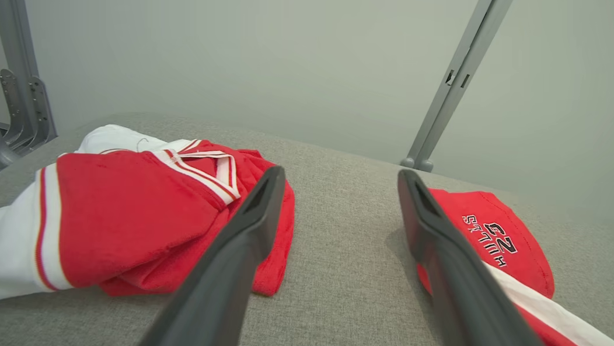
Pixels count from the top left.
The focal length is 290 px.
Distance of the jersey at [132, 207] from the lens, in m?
0.194 metres.
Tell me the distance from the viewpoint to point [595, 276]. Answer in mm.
About 320 millimetres.
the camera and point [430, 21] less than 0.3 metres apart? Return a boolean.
false
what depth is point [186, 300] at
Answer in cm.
The depth is 6.5 centimetres.
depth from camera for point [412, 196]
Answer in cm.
It's roughly 9.2 centimetres from the lens.
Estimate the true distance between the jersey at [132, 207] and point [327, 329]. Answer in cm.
Somewhere around 16.2 centimetres.
